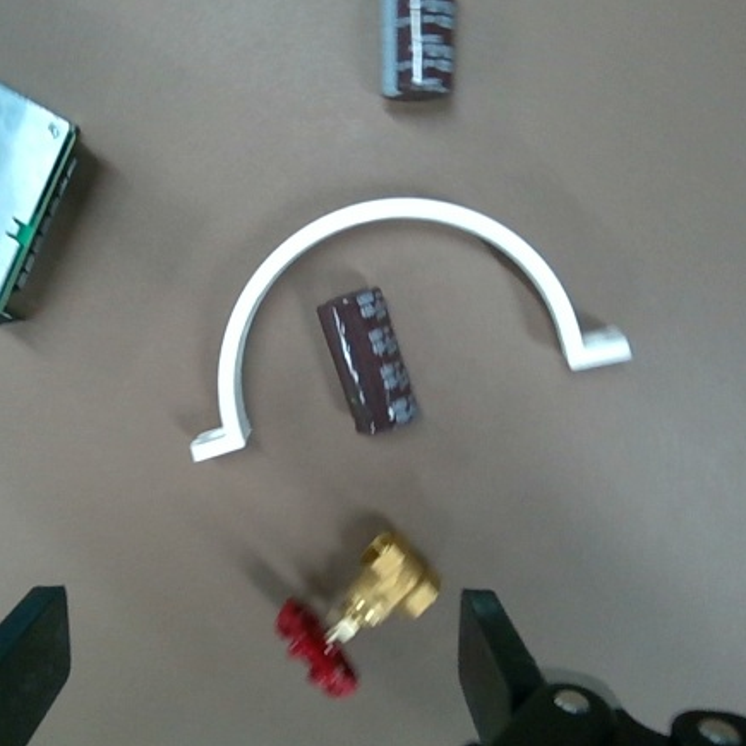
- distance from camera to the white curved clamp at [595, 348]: 28.0 centimetres.
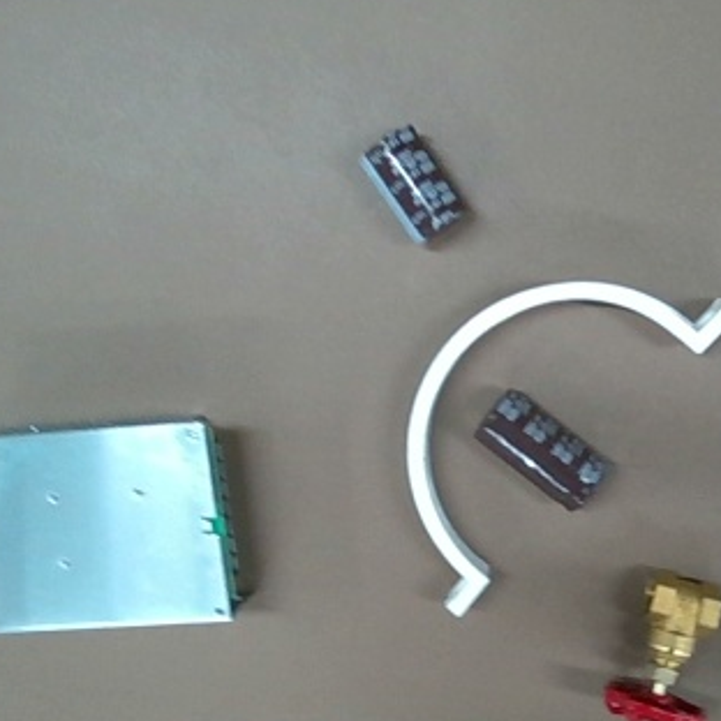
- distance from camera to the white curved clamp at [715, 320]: 40.9 centimetres.
